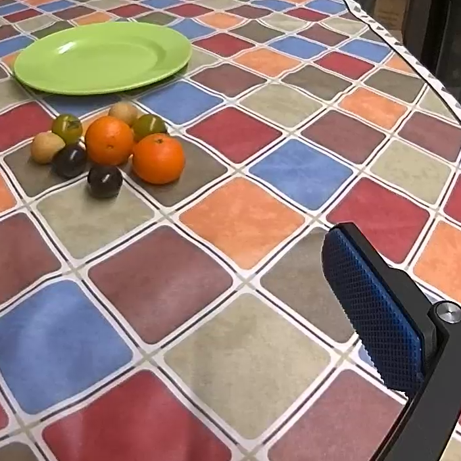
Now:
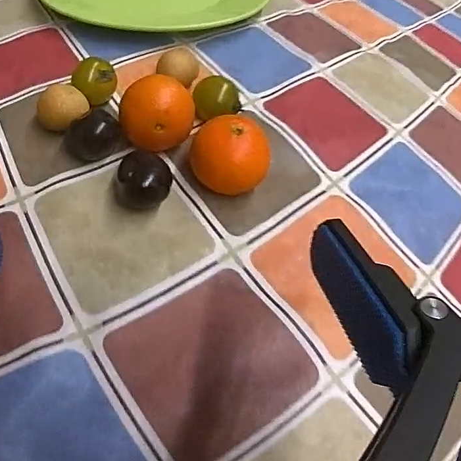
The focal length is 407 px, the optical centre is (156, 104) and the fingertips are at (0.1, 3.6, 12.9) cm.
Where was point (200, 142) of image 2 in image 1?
[137, 153]
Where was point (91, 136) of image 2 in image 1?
[68, 161]
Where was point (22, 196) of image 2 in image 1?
[27, 203]
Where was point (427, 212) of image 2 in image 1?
[314, 178]
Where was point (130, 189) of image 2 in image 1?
[94, 186]
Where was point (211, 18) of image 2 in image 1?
[146, 77]
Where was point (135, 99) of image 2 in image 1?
[92, 134]
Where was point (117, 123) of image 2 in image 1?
[84, 151]
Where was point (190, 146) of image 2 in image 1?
[132, 159]
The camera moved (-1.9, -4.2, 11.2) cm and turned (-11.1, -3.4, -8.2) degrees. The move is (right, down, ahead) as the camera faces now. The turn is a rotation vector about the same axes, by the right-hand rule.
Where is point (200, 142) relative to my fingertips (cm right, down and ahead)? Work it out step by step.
Same point in image 1: (137, 153)
Lens distortion: small
With the camera's turn undone = (137, 153) rotated by (11.1, 3.4, 8.2) degrees = (160, 73)
Parallax in y = 73 - 142 = -69 px
Pixels from centre = 73 - 104 = -31 px
Depth = (focal length · move down - pixels from centre · move ahead) / parallax = (407 · (-4.2) - (-31) · 11.2) / (-69) = (-1709.4 - (-347.2)) / (-69) = -1362.2 / (-69) = 19.7 cm
Right of the camera = (x - centre x) · depth / focal length = (200 - 156) · 19.7 / 407 = 2.1 cm
Down from the camera = (y - centre y) · depth / focal length = (142 - 104) · 19.7 / 407 = 1.8 cm
From the fingertips = (right, down, depth) - fingertips = (2.1, 1.8, 19.7) - (0.1, 3.6, 12.9) = (2.0, -1.8, 6.8) cm
If I closed now, would that point be between the fingertips? no
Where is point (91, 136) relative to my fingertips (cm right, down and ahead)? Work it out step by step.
Same point in image 1: (68, 161)
Lens distortion: small
With the camera's turn undone = (68, 161) rotated by (11.1, 3.4, 8.2) degrees = (92, 71)
Parallax in y = 71 - 136 = -65 px
Pixels from centre = 71 - 104 = -33 px
Depth = (focal length · move down - pixels from centre · move ahead) / parallax = (407 · (-4.2) - (-33) · 11.2) / (-65) = (-1709.4 - (-369.6)) / (-65) = -1339.8 / (-65) = 20.6 cm
Right of the camera = (x - centre x) · depth / focal length = (91 - 156) · 20.6 / 407 = -3.3 cm
Down from the camera = (y - centre y) · depth / focal length = (136 - 104) · 20.6 / 407 = 1.6 cm
From the fingertips = (right, down, depth) - fingertips = (-3.3, 1.6, 20.6) - (0.1, 3.6, 12.9) = (-3.4, -2.0, 7.7) cm
If I closed now, would that point be between the fingertips? no
